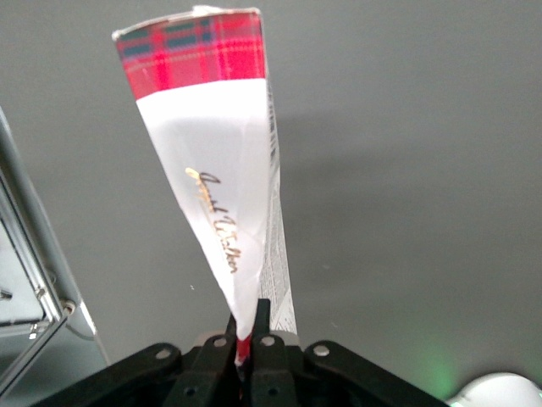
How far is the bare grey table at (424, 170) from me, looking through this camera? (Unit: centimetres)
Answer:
45.3 cm
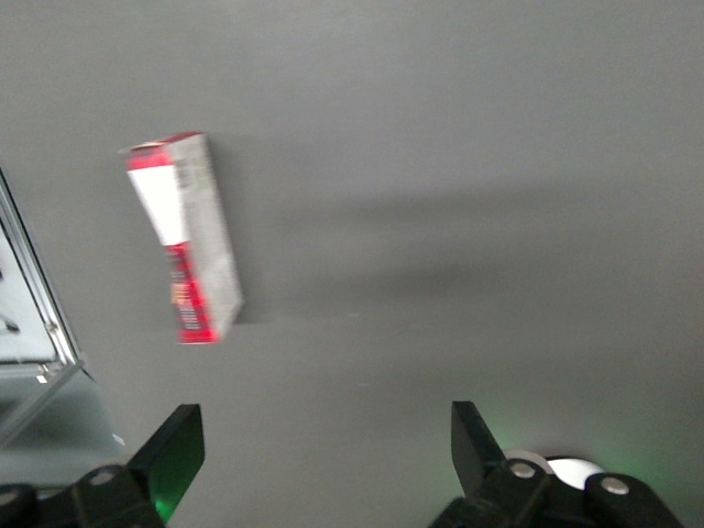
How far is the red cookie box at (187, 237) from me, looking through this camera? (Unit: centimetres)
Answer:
41.8 cm
